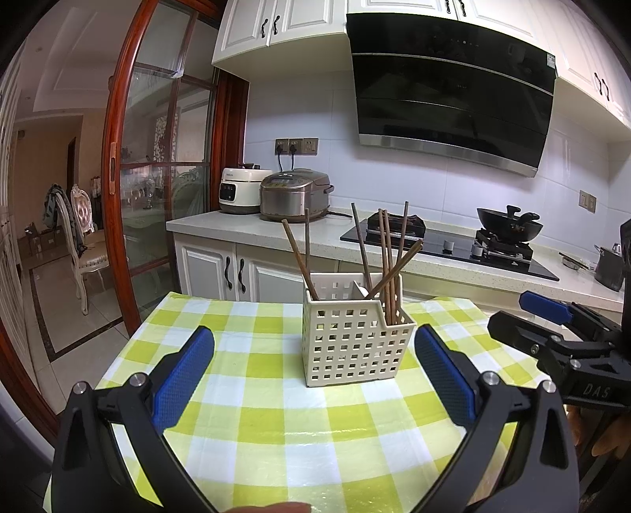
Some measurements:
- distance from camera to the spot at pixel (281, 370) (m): 0.35
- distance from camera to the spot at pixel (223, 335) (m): 0.41
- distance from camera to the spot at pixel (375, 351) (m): 0.30
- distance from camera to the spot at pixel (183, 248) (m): 0.96
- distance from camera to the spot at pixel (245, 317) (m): 0.48
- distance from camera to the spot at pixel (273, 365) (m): 0.36
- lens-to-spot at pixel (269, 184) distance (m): 0.94
